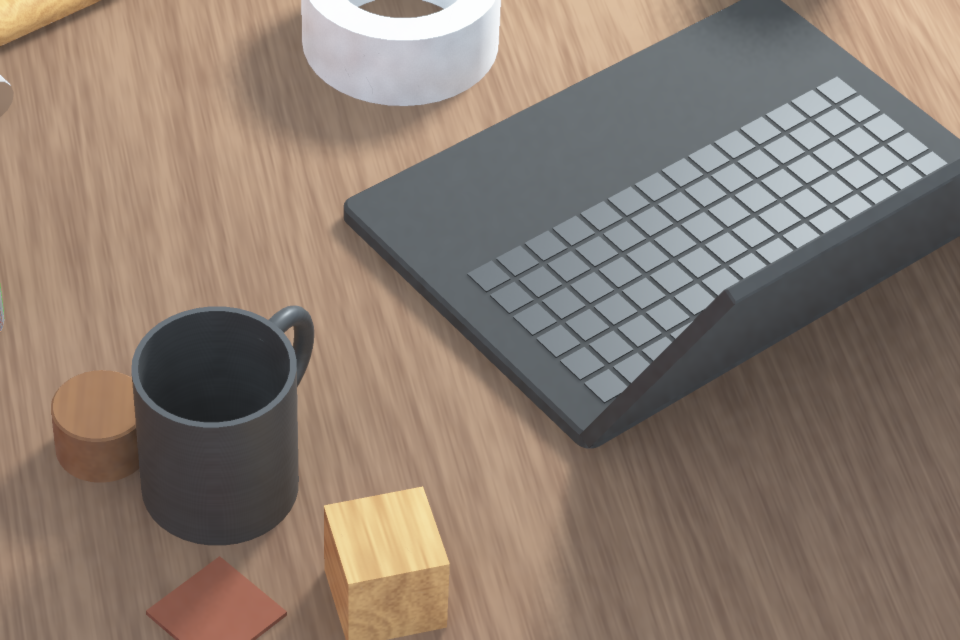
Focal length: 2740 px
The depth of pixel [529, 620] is 1.28 meters.
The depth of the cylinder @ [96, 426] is 1.31 meters.
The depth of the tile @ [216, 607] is 1.28 meters.
